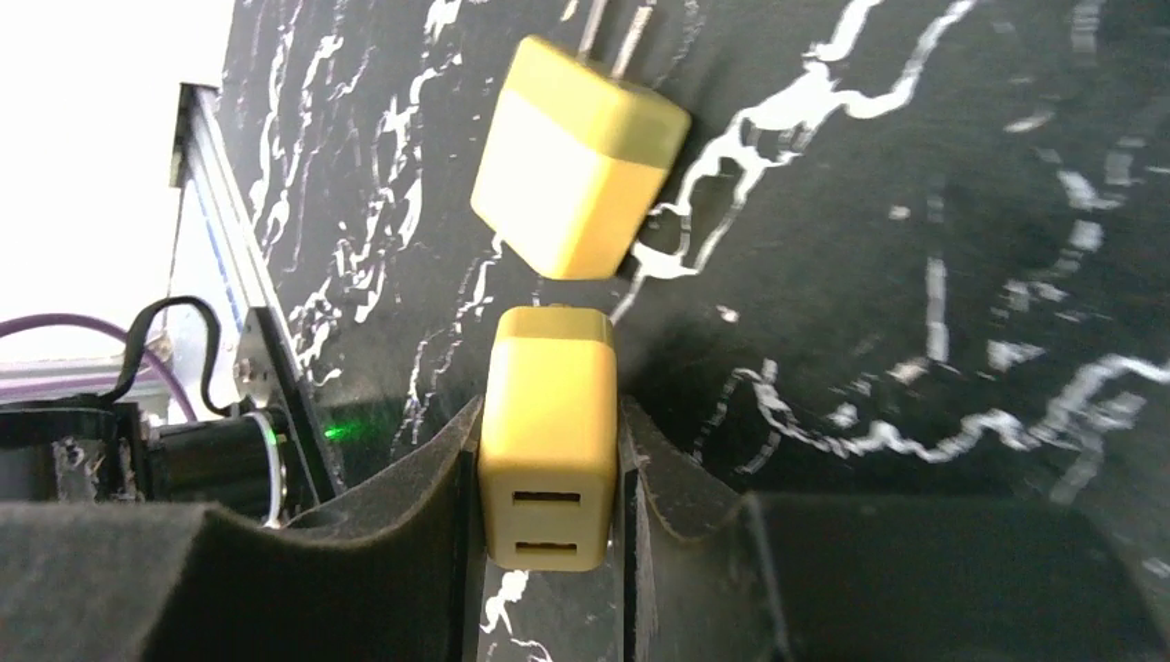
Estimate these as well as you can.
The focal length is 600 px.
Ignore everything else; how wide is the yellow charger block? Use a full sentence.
From the image, the width of the yellow charger block is estimated at 1.0 inches.
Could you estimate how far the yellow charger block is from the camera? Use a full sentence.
Measured from the camera, the yellow charger block is 4.5 inches away.
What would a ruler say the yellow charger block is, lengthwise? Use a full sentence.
End to end, the yellow charger block spans about 2.3 inches.
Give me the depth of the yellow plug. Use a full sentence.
From the lens, the yellow plug is about 5.0 inches away.
